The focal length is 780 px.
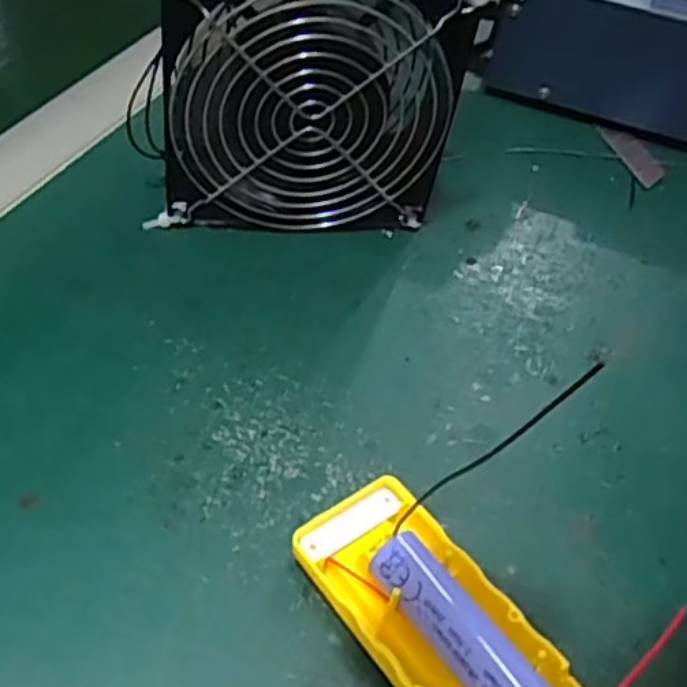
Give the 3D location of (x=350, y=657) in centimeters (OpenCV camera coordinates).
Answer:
(0.2, 9.6, 24.3)

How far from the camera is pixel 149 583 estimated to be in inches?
9.79

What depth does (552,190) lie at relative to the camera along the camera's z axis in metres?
0.40

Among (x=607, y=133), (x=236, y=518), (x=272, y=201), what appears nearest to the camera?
(x=236, y=518)

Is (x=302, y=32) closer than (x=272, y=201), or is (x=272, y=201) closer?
(x=302, y=32)

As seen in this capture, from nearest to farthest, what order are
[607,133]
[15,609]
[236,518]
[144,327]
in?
[15,609], [236,518], [144,327], [607,133]

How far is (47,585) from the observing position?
0.24 meters

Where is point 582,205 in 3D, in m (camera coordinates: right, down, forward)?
(0.119, -0.070, 0.399)

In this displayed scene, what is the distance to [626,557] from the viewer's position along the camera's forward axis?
0.916ft

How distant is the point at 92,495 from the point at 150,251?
4.76 inches

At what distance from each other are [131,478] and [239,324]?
0.264 ft

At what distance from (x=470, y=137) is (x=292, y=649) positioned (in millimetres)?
290

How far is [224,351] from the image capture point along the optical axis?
1.018ft

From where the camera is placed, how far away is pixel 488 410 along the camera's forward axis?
0.31 meters

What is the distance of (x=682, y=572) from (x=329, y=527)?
0.12m

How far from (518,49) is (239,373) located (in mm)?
255

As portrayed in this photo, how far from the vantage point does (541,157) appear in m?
0.42

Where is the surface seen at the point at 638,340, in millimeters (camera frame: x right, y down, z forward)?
(125, -2, 343)

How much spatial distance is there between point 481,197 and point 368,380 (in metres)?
0.13

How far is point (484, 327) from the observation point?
13.34 inches

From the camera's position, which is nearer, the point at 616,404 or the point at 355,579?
the point at 355,579

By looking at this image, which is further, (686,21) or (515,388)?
(686,21)

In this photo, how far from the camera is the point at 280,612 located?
0.816 ft
